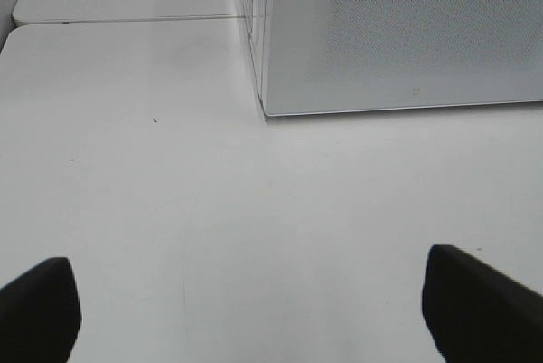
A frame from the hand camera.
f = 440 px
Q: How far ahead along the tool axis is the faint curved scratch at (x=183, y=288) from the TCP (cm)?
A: About 24.3 centimeters.
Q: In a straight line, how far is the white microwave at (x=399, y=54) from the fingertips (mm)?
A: About 433 millimeters.
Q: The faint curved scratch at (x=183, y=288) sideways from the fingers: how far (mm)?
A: Left 58 millimeters.
